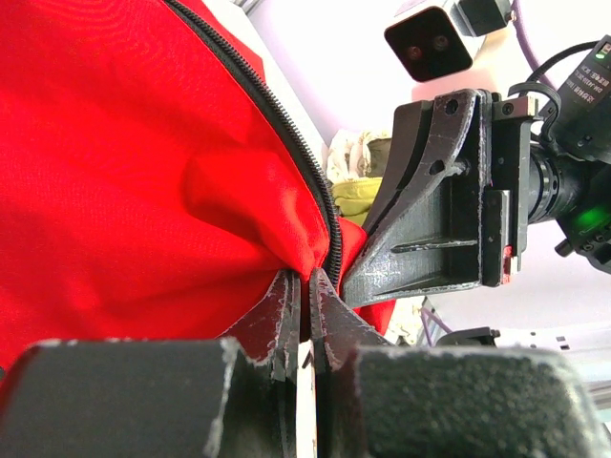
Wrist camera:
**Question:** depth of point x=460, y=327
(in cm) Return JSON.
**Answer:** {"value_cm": 75.0}

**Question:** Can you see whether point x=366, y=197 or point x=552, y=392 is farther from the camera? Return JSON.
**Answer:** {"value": "point x=366, y=197"}

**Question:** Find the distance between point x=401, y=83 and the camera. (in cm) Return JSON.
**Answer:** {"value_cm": 69.9}

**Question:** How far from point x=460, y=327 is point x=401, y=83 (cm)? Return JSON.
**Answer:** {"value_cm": 49.2}

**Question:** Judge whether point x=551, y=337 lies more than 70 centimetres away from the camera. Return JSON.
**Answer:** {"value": false}

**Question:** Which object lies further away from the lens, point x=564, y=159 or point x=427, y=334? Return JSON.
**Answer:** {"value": "point x=427, y=334"}

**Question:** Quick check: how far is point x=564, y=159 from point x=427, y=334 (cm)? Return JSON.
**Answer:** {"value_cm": 47.1}

